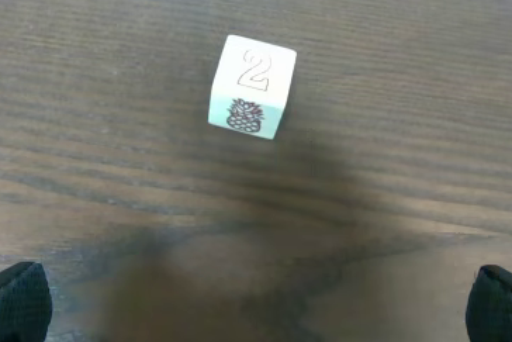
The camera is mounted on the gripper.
How much reach is still needed along the approach axis to get level with the block at (253, 78)? Tell me briefly.
Answer: Approximately 101mm.
what's the in-plane offset to the block at (253, 78) from the tool tip's line
Tell me briefly.
Answer: Shift 0mm to the right and 9mm up.
